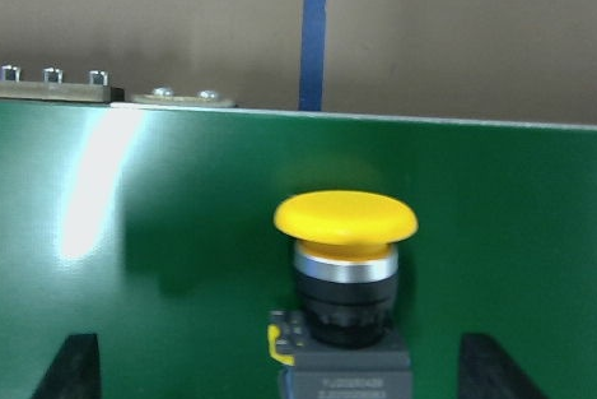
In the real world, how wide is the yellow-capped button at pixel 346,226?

0.022 metres

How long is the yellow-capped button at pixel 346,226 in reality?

0.043 metres

